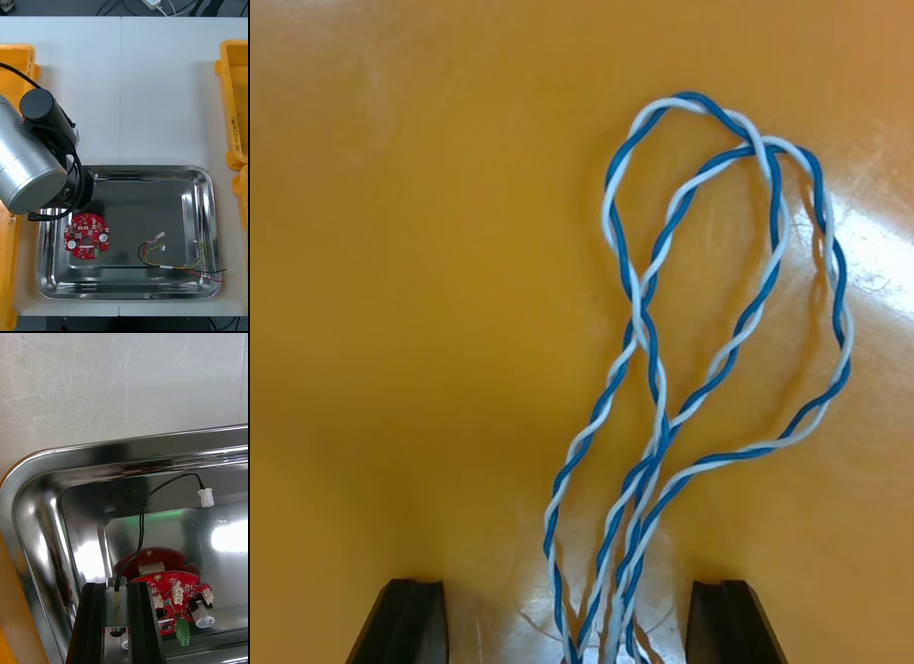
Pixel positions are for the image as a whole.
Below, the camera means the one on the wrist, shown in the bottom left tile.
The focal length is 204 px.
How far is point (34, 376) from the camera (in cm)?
11.7
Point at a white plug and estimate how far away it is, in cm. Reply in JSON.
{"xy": [205, 497], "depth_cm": 14.1}
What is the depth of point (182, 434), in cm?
10.4
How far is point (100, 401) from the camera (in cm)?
12.4
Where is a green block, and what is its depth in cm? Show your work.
Position in the image: (182, 632)
Endpoints: (180, 618), (184, 646)
Size in pixels = √((184 − 180)² + (646 − 618)²) = 28 px
Physical size ≈ 2.4 cm
Depth = focal length × physical size ÷ size in pixels = 204 × 2.4 ÷ 28 = 17.5 cm
